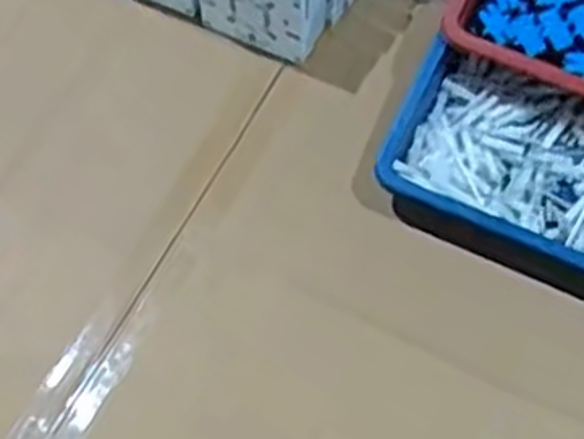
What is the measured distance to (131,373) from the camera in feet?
1.963

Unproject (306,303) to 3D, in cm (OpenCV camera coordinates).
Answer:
(0.9, 5.5, 62.6)

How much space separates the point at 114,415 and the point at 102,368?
0.031 m

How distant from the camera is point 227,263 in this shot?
2.079 feet

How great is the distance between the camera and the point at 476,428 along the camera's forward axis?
1.978ft

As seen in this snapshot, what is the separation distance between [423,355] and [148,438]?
0.603 ft

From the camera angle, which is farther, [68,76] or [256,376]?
[68,76]

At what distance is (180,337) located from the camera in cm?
61.1

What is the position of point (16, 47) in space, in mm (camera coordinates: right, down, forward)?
(-215, -134, 735)

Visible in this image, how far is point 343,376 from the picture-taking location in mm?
615

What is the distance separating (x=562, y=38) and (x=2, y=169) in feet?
1.304

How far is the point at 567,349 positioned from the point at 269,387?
0.190 meters

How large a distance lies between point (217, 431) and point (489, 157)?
25.2 cm

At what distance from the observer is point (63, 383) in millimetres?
595

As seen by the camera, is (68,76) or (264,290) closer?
(264,290)

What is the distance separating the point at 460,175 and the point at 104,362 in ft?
0.857

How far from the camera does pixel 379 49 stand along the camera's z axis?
70.4 centimetres

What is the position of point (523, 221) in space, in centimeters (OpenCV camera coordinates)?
(14.8, 0.1, 61.5)

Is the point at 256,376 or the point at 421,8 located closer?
the point at 256,376

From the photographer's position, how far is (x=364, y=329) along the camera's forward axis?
62.6 cm

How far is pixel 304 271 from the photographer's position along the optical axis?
635 millimetres
